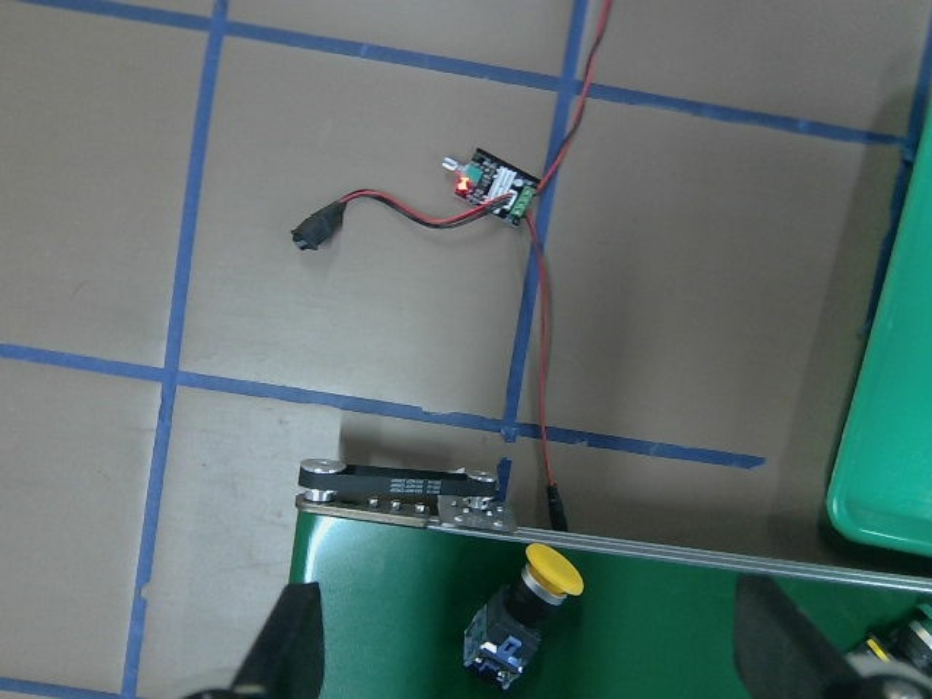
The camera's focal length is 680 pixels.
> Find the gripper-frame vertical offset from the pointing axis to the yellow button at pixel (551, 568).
Shift 0.089m down.
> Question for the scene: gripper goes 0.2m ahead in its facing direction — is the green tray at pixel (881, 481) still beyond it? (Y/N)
Y
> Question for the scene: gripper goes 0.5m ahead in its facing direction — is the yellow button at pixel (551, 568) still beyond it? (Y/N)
N
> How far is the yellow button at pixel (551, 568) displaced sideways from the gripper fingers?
About 0.032m right, I think.
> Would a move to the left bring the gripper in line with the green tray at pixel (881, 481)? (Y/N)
N
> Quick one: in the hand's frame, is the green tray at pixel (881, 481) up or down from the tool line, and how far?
Go 0.070m down.
